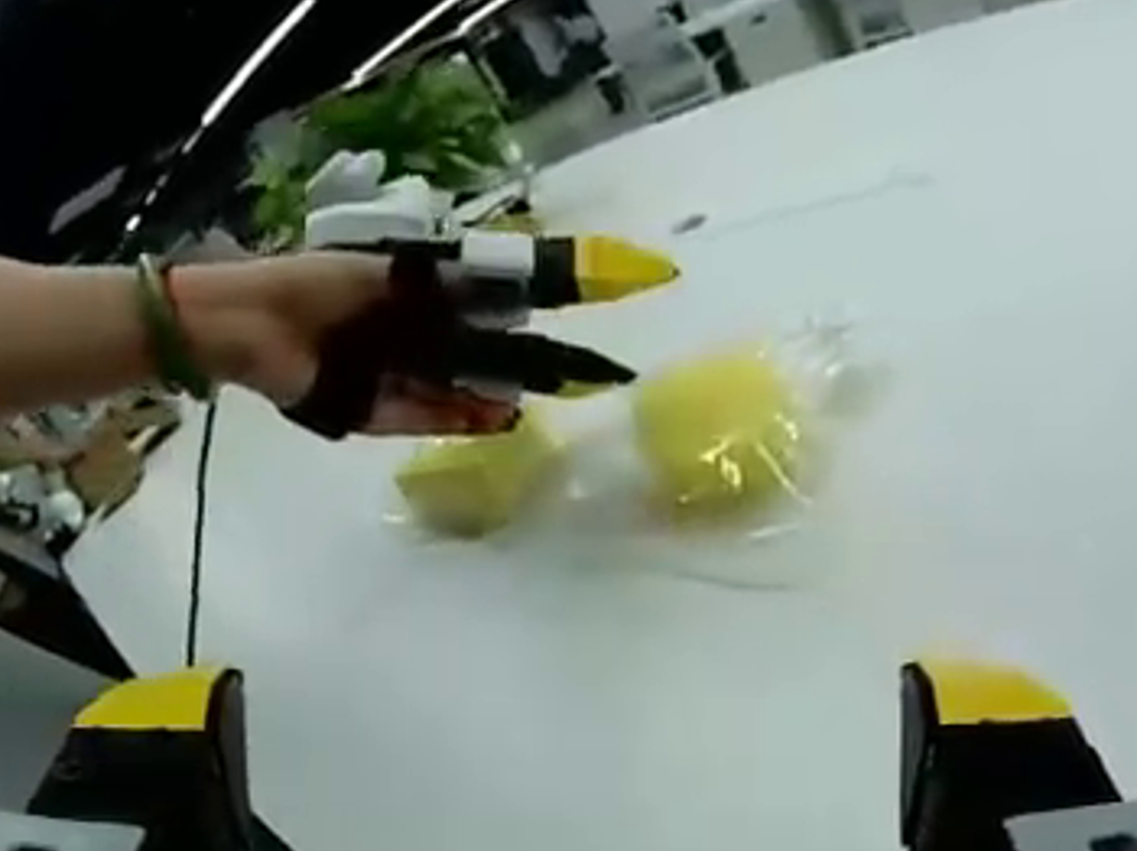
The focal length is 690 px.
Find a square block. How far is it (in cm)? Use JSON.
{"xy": [479, 479], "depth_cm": 39.1}
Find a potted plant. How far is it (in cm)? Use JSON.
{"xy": [384, 125], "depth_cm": 86.1}
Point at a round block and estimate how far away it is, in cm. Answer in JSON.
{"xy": [716, 427], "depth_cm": 30.4}
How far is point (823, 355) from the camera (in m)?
0.367
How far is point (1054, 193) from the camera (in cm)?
36.0
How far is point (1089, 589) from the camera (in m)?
0.171
